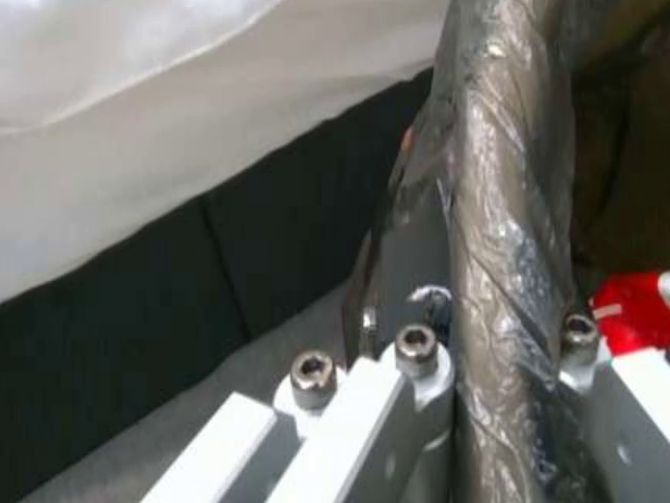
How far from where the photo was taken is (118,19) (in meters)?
0.193

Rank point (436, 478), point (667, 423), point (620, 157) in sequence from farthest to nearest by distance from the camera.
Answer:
point (620, 157)
point (436, 478)
point (667, 423)

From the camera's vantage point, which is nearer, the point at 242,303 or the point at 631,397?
the point at 631,397

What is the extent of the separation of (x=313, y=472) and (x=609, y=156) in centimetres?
17.4

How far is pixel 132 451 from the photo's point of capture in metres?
0.456

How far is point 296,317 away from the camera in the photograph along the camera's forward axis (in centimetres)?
46.1

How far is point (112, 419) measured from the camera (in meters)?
0.448

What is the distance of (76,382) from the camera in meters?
0.413

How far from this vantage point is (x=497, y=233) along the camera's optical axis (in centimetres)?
9.3

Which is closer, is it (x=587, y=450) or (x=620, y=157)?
(x=587, y=450)

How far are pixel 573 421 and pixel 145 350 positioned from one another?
38.3cm

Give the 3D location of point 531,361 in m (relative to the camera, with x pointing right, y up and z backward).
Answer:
(0.035, -0.015, -0.088)

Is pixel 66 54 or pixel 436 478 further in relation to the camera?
pixel 66 54

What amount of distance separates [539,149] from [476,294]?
2.8cm

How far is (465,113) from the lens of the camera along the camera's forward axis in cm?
10.3

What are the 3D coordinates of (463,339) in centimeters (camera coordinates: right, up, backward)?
(2.4, -1.2, -9.2)

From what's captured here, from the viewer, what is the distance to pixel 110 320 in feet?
1.289

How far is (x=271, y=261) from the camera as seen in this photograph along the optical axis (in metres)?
0.415

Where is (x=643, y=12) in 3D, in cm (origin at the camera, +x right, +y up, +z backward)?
(9.4, 5.4, -14.1)

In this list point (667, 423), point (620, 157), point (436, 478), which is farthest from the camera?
point (620, 157)

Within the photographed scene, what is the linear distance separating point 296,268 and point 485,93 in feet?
1.093

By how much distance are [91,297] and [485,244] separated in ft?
1.129

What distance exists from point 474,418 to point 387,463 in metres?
0.018
